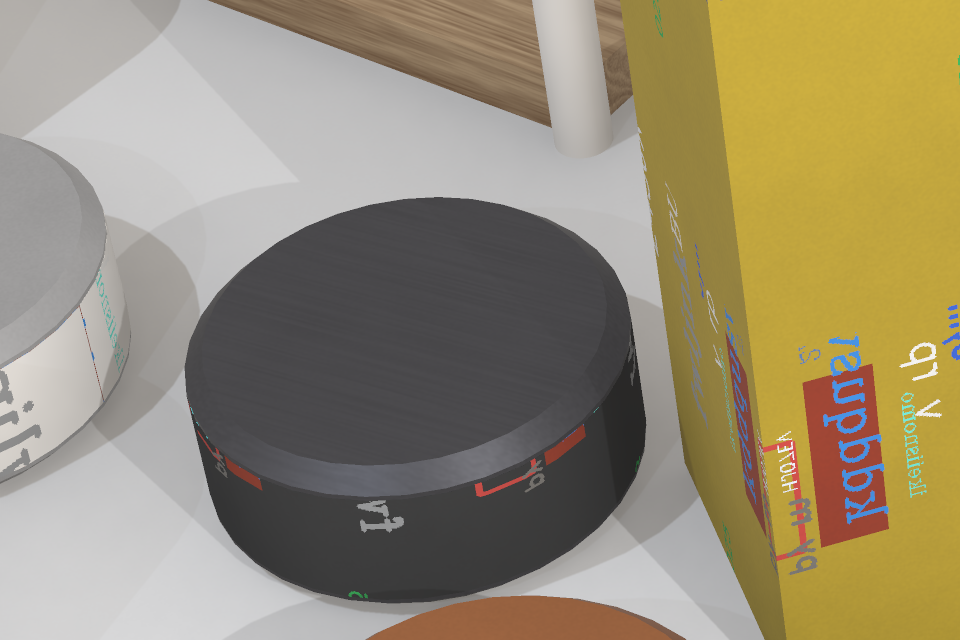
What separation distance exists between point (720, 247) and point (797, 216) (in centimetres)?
2.1

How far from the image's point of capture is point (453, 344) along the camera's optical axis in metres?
0.80

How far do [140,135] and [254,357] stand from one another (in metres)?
0.13

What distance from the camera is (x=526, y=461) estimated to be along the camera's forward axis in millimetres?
778

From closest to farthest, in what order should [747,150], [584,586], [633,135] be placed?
[747,150] → [584,586] → [633,135]

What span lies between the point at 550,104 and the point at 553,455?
127mm

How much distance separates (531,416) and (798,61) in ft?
0.42

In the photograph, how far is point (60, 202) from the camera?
0.85 m

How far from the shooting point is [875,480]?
0.73 meters

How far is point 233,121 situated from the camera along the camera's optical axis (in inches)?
36.17

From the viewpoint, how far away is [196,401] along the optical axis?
800 millimetres

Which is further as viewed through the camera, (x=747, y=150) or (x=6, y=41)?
(x=6, y=41)

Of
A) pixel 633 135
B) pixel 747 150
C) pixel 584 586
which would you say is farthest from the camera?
pixel 633 135

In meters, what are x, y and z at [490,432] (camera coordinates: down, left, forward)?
(0.020, -0.002, 0.778)

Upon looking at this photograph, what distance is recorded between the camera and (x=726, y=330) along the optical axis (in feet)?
2.39

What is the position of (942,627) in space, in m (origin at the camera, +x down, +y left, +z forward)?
(0.055, -0.082, 0.760)

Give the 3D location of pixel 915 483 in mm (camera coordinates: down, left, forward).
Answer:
(28, -75, 737)

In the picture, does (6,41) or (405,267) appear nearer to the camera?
(405,267)

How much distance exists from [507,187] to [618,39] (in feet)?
0.13

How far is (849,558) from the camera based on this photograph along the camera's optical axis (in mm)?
744

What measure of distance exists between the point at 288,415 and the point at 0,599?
2.78 inches

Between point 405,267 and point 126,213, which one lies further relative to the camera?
point 126,213

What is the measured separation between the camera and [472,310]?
805 millimetres
